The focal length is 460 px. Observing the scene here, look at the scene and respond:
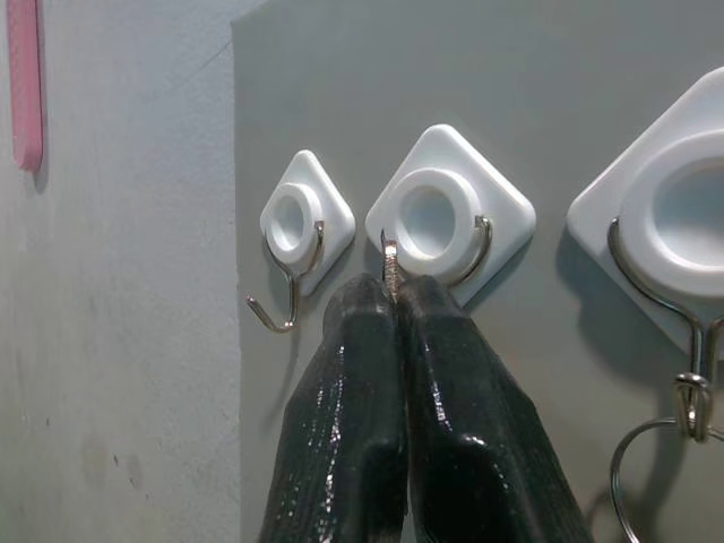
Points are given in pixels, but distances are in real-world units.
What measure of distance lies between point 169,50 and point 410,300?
23.5 cm

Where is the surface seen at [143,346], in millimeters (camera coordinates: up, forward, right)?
(-54, 315, -150)

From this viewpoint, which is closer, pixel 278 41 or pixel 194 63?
pixel 278 41

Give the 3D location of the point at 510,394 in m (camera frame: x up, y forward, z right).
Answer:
(-0.018, 0.065, 0.021)

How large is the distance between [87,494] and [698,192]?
0.564 metres

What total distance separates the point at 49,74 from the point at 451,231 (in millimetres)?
472

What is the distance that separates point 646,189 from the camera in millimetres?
88

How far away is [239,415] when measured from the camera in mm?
234

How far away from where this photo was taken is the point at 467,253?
0.116 m

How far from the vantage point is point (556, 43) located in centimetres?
10.8

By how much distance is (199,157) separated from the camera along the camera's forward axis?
9.30 inches

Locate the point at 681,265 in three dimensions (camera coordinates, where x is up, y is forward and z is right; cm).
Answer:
(0.1, 8.3, 5.8)

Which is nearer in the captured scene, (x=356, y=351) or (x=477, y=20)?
(x=356, y=351)

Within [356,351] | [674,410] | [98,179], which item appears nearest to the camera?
[356,351]

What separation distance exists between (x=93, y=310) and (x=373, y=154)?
33.9 centimetres

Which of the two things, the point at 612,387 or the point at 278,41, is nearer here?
the point at 612,387

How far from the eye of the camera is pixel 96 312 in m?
0.382

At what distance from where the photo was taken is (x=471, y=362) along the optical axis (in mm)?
67

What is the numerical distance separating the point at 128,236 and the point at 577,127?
29.9 cm

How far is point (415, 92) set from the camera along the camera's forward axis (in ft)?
0.452

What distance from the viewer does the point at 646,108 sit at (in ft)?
0.313

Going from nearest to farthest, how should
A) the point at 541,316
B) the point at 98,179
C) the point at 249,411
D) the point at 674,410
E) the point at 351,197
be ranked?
the point at 674,410, the point at 541,316, the point at 351,197, the point at 249,411, the point at 98,179

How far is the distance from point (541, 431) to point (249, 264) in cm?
16.8
